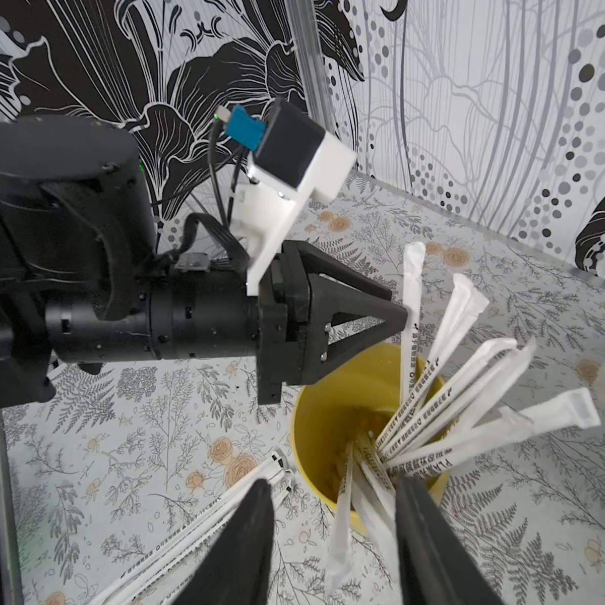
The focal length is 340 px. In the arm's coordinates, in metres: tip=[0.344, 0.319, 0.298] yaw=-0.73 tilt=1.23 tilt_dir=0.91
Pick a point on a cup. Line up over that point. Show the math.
Cup: pixel (351, 402)
Spot straight below the gripper: (391, 599)
Gap right in the image ≈ -0.018 m
Gap up in the image ≈ 0.127 m
Image right, in the arm's axes = (cos(yaw), sin(yaw)) = (cos(-0.73), sin(-0.73)) = (0.745, -0.667)
Image up, in the arm's axes = (-sin(yaw), cos(yaw)) = (0.667, 0.745)
Move = gap right × image right + gap up × image up = -0.018 × (0.745, -0.667) + 0.127 × (0.667, 0.745) = (0.071, 0.107) m
New position = tip + move = (0.344, 0.319) + (0.071, 0.107) = (0.415, 0.426) m
Length of the move = √(0.071² + 0.107²) = 0.128 m
Lined up before the move (within 0.02 m)? 0.128 ≥ 0.02, so no
